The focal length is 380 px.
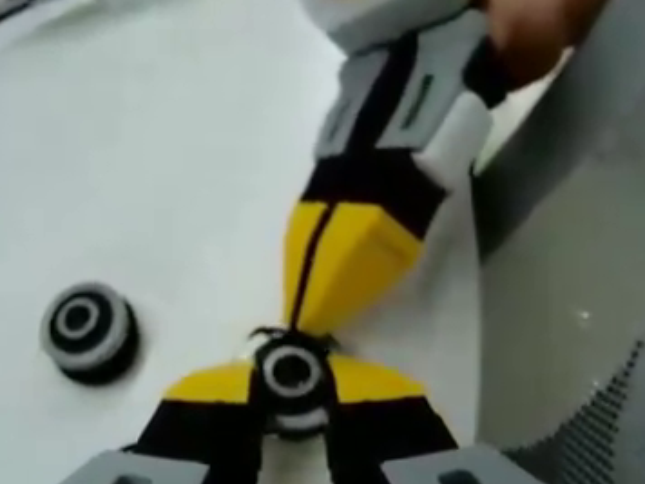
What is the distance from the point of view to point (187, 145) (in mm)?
250

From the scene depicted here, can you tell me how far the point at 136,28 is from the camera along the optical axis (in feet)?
1.501

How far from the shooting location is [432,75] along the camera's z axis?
123 millimetres

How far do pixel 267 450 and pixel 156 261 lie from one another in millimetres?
108

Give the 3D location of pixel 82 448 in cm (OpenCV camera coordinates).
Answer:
(-9.1, 8.8, 11.6)

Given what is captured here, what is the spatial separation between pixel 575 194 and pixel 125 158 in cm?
28.5

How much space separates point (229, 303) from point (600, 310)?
177 mm

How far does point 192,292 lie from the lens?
17.3 cm

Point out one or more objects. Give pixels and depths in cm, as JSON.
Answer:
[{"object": "small metal wheel", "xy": [290, 374], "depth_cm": 13.3}]

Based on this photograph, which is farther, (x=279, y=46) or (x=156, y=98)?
(x=279, y=46)

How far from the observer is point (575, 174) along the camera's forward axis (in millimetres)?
176

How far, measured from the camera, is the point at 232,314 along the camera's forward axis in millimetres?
166

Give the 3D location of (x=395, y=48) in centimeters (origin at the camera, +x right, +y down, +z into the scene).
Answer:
(3.4, -8.2, 14.9)

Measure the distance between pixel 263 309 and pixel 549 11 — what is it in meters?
0.200

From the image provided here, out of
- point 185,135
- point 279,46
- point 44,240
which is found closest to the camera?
point 44,240

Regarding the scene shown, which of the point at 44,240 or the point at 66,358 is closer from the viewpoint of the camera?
the point at 66,358

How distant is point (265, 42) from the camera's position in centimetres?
38.8

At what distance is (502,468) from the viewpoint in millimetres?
56
